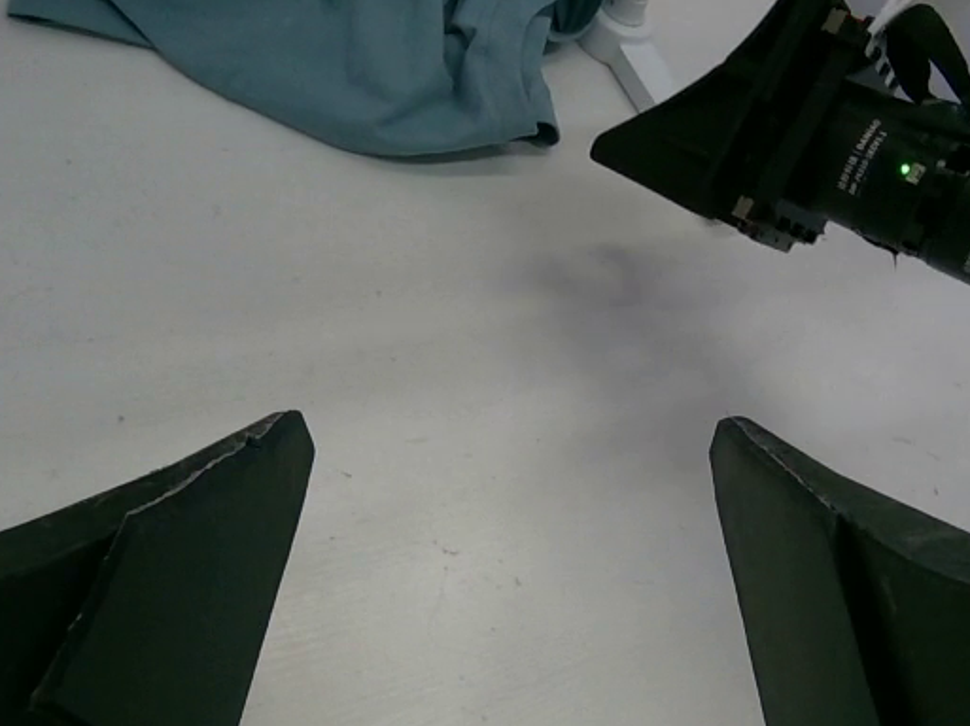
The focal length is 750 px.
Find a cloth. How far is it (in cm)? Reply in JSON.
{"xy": [382, 17], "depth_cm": 42.1}
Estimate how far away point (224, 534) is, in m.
0.112
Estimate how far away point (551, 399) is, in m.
0.389
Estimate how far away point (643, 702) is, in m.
0.327
